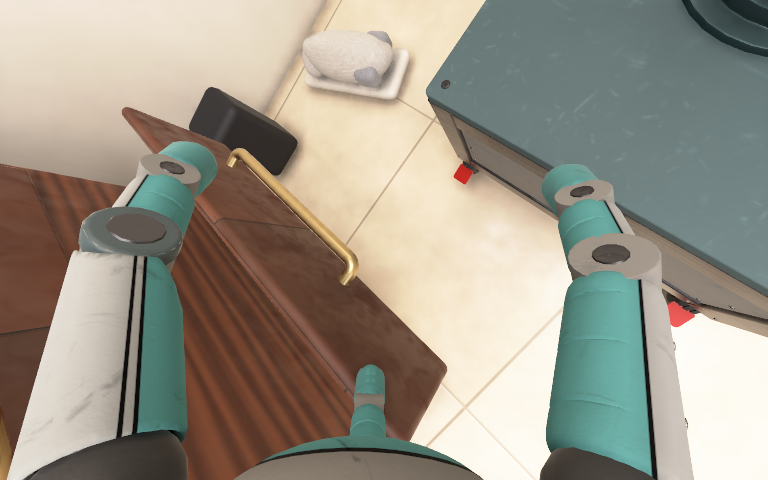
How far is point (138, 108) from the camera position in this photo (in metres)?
0.64

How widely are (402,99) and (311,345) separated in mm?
627

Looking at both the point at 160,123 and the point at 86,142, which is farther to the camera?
the point at 86,142

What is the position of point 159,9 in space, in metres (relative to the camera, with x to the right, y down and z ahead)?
(-0.462, -0.474, 0.568)

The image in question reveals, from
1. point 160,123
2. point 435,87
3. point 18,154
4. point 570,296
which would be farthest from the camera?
point 18,154

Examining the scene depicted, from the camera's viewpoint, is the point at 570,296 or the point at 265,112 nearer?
the point at 570,296

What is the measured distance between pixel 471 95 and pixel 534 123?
0.08 m

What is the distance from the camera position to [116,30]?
0.54m

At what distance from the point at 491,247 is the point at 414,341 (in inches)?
12.58

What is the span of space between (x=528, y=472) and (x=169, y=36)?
1.16 meters

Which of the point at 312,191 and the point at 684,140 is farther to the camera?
the point at 312,191

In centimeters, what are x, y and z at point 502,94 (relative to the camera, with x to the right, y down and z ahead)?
(12.9, -15.8, 30.0)

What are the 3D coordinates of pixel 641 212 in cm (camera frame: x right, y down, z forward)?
(23.0, -2.5, 24.6)

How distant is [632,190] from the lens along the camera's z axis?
25.0 centimetres

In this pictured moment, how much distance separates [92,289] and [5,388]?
0.877 ft

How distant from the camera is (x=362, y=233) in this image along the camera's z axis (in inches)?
27.74

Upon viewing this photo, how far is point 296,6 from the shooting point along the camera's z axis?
74.4cm

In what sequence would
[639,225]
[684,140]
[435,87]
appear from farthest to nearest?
[435,87]
[639,225]
[684,140]

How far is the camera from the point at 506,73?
29.9 cm

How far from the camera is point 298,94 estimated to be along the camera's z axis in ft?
2.68

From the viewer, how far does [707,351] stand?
17.19 inches

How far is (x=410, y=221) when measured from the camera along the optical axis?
653mm

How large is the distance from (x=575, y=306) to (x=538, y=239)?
1.737 feet
